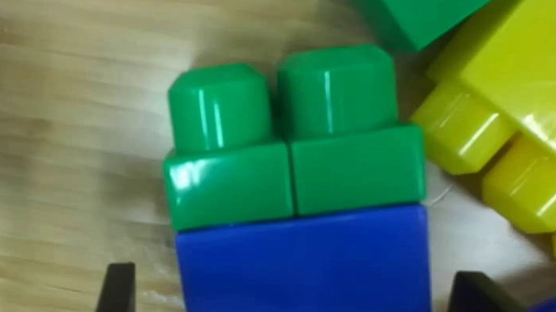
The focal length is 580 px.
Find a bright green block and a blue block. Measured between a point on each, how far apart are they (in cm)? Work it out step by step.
Bright green block: at (358, 170), depth ≈ 14.9 cm
Blue block: at (302, 287), depth ≈ 15.6 cm
Difference across the image ≈ 3.4 cm
Depth difference = 15.6 - 14.9 = 0.7 cm
Distance = √(difference across the image² + depth difference²) = √(3.4² + 0.7²) = 3.5 cm
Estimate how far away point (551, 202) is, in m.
0.170
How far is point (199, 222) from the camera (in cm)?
15.5
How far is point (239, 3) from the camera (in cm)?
19.0
